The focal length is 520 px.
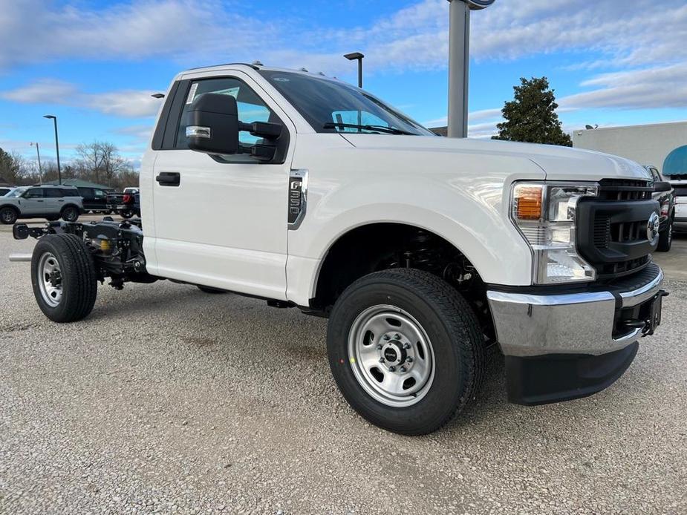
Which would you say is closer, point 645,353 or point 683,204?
point 645,353

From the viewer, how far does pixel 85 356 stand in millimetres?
4074

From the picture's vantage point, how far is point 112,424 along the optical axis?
2936mm

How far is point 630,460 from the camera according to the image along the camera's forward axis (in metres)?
2.61

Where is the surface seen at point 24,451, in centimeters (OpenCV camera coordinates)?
(-164, 100, 265)

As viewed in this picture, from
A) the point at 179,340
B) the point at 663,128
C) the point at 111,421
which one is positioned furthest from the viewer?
the point at 663,128

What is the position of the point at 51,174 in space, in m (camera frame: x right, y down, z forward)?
(-45.22, -12.94, 79.81)

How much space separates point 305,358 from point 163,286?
3.61 meters

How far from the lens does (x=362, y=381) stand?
115 inches

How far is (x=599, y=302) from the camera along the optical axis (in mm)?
2361

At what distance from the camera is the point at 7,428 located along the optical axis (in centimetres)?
289

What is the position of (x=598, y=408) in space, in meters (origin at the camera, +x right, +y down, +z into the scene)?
(1.58, 0.94, 3.19)

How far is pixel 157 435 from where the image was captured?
9.25ft

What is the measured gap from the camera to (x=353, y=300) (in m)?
2.85

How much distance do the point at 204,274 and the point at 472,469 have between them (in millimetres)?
2214

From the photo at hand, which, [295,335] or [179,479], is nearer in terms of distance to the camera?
[179,479]

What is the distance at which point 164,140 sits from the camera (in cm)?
401

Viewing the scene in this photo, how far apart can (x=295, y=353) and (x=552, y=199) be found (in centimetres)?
253

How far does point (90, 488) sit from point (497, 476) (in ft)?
6.22

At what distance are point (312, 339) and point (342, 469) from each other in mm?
2103

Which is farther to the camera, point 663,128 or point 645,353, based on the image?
point 663,128

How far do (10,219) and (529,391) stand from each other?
27066 mm

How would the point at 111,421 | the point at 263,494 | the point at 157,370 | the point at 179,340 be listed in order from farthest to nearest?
the point at 179,340 > the point at 157,370 > the point at 111,421 > the point at 263,494
